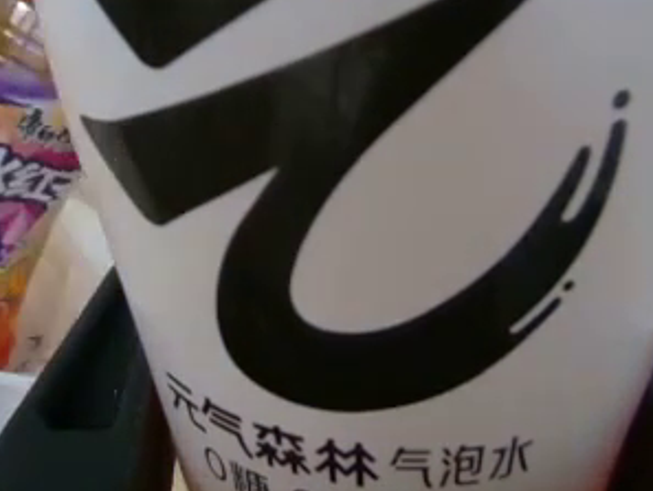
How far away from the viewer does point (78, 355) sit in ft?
0.29

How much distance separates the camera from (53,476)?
0.235 feet

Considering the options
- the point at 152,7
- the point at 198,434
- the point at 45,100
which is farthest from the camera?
the point at 45,100

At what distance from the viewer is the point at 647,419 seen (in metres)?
0.08

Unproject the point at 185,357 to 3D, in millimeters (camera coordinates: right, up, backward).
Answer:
(-14, -11, -70)

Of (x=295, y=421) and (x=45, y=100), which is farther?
(x=45, y=100)

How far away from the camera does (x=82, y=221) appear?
34.5cm

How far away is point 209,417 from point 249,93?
0.117 ft

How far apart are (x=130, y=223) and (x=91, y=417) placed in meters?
0.03

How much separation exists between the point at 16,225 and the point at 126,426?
0.741 feet

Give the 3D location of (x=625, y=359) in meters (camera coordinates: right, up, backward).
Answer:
(0.029, -0.011, -0.070)

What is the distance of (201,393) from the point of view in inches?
2.81

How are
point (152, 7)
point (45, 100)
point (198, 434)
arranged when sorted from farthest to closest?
point (45, 100) → point (198, 434) → point (152, 7)

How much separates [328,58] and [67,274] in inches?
12.74

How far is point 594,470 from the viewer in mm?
81

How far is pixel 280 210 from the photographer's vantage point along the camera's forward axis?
0.184 feet

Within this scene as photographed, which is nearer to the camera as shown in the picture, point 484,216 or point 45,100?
point 484,216

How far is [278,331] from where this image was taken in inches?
2.46

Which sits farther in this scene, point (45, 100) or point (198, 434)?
point (45, 100)

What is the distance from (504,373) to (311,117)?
29 millimetres

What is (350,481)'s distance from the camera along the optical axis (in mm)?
71

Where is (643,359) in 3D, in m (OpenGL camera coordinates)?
(0.032, -0.011, -0.073)

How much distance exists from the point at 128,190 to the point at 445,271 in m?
0.03
